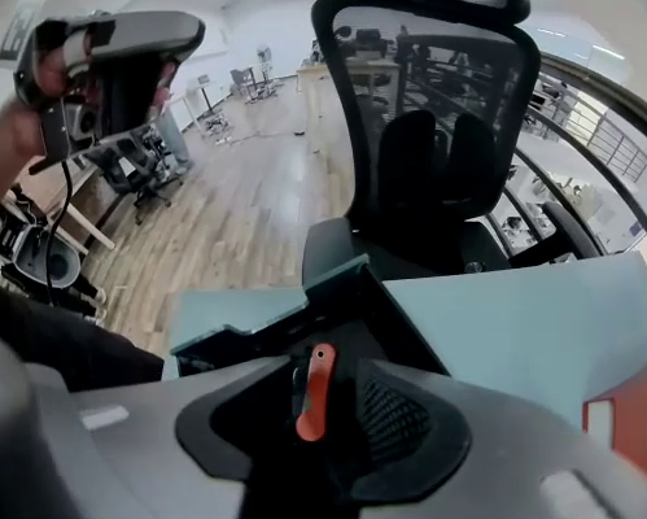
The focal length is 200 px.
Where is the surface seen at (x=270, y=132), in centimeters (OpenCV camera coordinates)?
(-68.8, -163.2, 224.1)

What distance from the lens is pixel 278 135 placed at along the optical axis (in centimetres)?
216.0

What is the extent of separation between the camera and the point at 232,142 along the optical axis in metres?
2.258

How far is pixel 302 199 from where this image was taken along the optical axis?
4.613 feet

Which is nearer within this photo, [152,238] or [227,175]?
[152,238]

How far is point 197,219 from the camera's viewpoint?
1433 millimetres

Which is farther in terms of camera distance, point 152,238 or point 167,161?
point 167,161

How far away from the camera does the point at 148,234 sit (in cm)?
143.9

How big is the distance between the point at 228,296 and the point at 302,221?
1.135 m

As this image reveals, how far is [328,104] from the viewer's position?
8.774 ft

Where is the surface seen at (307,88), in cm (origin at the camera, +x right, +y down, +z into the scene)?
(-16.1, -170.1, 159.7)

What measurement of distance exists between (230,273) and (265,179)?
36.62 inches

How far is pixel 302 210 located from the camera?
1.335 m

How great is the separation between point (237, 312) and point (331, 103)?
3.658 meters

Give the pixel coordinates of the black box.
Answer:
(357, 304)

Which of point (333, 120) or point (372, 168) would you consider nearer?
point (372, 168)

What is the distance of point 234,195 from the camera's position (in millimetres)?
1545

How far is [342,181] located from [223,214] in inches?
38.28
